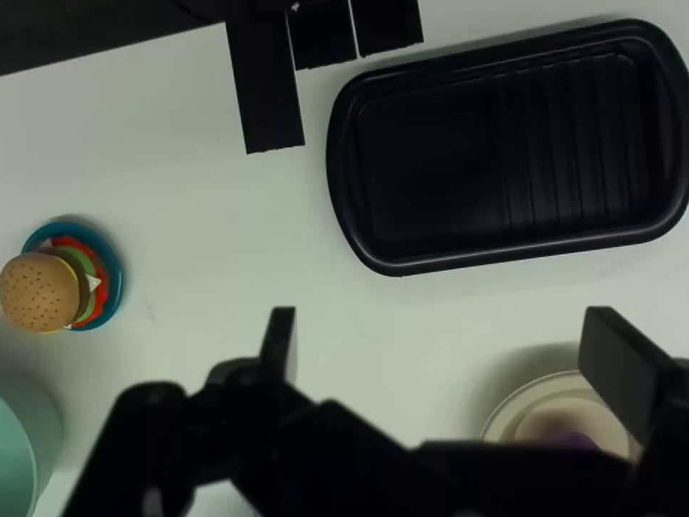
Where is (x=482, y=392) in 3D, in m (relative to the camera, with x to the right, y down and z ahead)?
(0.115, 0.111, 0.440)

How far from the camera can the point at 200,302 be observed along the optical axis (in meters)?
0.46

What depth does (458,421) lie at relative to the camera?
0.45 meters

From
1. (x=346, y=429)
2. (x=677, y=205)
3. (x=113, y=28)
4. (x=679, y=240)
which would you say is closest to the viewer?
(x=346, y=429)

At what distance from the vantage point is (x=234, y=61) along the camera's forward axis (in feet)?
1.38

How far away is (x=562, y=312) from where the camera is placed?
1.384 feet

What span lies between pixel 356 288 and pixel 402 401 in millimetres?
105

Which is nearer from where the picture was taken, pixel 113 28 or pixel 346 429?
pixel 346 429

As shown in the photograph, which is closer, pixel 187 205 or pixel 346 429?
pixel 346 429

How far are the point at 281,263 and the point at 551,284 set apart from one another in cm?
21.8

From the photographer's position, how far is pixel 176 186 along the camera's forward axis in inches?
17.47

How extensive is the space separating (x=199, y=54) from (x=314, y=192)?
145 millimetres

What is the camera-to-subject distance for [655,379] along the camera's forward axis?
126mm

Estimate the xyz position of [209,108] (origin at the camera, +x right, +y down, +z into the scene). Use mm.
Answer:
(-111, -123, 430)

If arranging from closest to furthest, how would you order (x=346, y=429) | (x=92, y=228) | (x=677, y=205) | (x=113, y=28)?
(x=346, y=429), (x=677, y=205), (x=92, y=228), (x=113, y=28)

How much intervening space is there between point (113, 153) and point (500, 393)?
15.11 inches

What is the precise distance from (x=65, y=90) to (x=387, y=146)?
27.7 cm

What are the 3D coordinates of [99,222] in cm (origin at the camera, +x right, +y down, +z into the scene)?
(-21.5, -3.2, 45.7)

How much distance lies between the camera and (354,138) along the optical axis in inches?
15.99

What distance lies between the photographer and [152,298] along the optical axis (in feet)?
1.52

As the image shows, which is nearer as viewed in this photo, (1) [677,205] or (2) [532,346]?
(1) [677,205]

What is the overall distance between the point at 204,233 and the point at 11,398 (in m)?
0.20

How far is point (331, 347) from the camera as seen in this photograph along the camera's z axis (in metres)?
0.45
